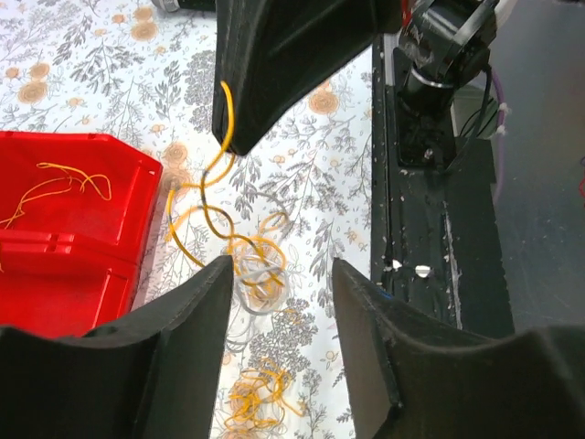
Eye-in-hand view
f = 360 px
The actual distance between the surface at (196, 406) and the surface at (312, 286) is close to 28.9 centimeters.
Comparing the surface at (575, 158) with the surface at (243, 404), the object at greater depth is the surface at (575, 158).
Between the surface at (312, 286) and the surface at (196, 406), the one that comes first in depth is the surface at (196, 406).
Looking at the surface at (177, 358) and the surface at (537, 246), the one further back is the surface at (537, 246).
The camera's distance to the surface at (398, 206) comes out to 41.5 centimeters.
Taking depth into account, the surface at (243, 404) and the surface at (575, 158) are 47.5 centimeters apart.
